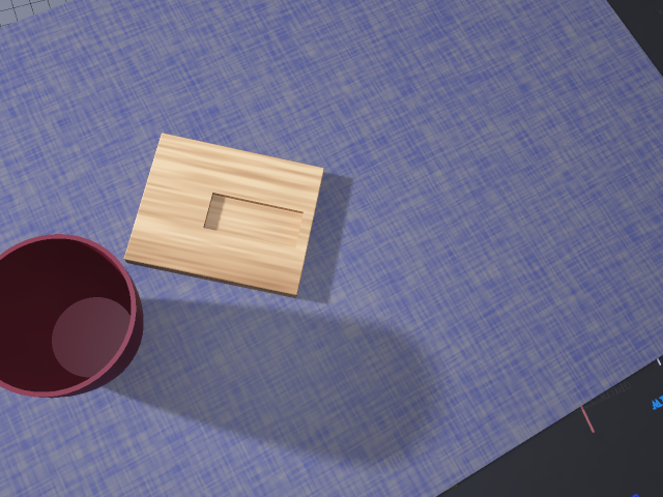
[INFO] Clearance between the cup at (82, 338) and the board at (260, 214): 0.9 inches
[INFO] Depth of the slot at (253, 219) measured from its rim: 0.2 inches
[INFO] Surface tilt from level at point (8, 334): 80°
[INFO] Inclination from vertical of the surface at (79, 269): 11°
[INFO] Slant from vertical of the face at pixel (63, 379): 15°
